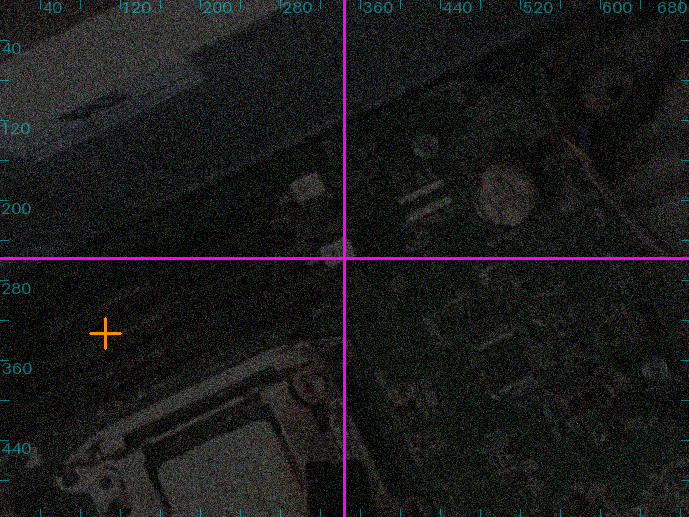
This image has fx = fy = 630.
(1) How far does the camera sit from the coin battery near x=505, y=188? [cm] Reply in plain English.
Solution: The camera sees the coin battery near x=505, y=188 at a depth of 19.7cm.
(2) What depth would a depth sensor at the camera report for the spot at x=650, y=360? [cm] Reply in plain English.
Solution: The spot at x=650, y=360 lies at roughly 20.7cm from the camera.
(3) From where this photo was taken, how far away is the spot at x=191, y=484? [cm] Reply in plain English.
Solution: Along the camera's viewing axis, the spot at x=191, y=484 is 19.1cm out.
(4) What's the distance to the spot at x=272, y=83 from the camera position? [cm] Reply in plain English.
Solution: The camera sees the spot at x=272, y=83 at a depth of 12.0cm.
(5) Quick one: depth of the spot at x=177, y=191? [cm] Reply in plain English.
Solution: The spot at x=177, y=191 lies at roughly 19.0cm from the camera.
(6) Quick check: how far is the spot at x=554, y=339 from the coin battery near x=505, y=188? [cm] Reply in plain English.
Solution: The distance separating the spot at x=554, y=339 and the coin battery near x=505, y=188 is roughly 5.1cm.
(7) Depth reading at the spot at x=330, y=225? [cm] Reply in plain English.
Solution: From the lens, the spot at x=330, y=225 is about 19.9cm away.
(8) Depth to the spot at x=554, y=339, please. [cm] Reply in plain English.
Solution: The spot at x=554, y=339 is at a depth of 20.6cm.
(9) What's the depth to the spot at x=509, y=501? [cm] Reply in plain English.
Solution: The estimated depth of the spot at x=509, y=501 from the camera is 20.6cm.
